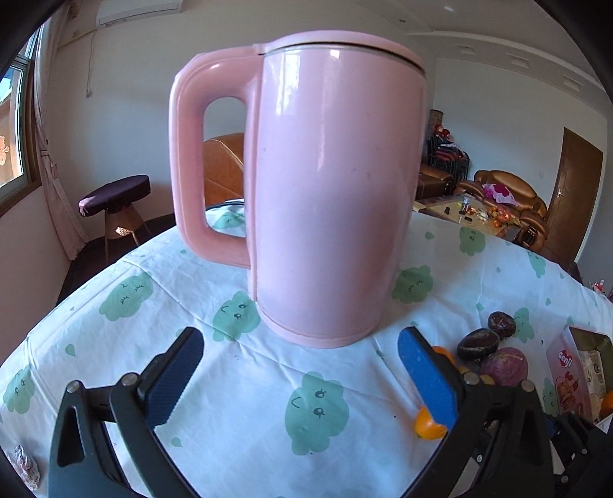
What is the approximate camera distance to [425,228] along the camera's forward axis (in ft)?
0.913

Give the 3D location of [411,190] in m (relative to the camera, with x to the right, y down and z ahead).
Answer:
(0.078, -0.050, 0.145)

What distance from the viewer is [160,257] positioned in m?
0.242

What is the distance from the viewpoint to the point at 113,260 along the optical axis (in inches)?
55.50

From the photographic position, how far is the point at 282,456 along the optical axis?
0.374ft

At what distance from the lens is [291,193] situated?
136 millimetres

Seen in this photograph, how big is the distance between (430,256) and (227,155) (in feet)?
3.608

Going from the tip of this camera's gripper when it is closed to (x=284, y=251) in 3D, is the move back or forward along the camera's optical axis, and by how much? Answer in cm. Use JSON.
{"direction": "forward", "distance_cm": 3.0}

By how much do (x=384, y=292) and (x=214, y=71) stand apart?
8.21 inches

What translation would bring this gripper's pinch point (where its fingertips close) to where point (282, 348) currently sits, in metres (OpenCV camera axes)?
(-0.015, 0.039, 0.061)

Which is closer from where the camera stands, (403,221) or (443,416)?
(443,416)

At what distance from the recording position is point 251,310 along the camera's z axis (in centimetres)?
22.6

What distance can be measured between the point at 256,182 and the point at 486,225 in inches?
73.13

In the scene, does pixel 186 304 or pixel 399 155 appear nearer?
pixel 399 155

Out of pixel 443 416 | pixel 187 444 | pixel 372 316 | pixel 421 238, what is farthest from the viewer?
pixel 421 238

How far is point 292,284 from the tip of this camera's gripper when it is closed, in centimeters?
4.4

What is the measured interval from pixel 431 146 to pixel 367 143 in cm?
425.0

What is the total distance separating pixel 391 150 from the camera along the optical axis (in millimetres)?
117

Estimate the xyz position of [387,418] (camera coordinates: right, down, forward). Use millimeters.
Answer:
(64, 115, 136)

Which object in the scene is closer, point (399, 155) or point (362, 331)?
point (399, 155)

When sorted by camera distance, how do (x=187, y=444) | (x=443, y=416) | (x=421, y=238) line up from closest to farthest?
(x=443, y=416) → (x=187, y=444) → (x=421, y=238)

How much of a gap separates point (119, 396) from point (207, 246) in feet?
0.453

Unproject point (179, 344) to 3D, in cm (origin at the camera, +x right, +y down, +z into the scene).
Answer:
(-5.1, 3.5, 8.6)

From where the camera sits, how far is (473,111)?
101.73 inches

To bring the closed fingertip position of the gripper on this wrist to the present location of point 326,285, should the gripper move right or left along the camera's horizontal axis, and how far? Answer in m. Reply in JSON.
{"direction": "right", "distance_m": 0.020}

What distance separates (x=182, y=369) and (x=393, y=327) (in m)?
0.193

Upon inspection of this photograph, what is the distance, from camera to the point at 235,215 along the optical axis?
35.1cm
